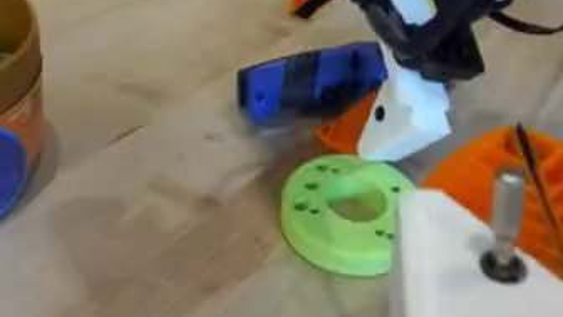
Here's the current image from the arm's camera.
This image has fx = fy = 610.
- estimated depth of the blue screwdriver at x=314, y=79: 44 centimetres
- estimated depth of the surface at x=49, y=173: 40 centimetres
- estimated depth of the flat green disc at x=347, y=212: 38 centimetres
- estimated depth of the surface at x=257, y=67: 43 centimetres
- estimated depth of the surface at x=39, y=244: 36 centimetres
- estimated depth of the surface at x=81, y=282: 34 centimetres
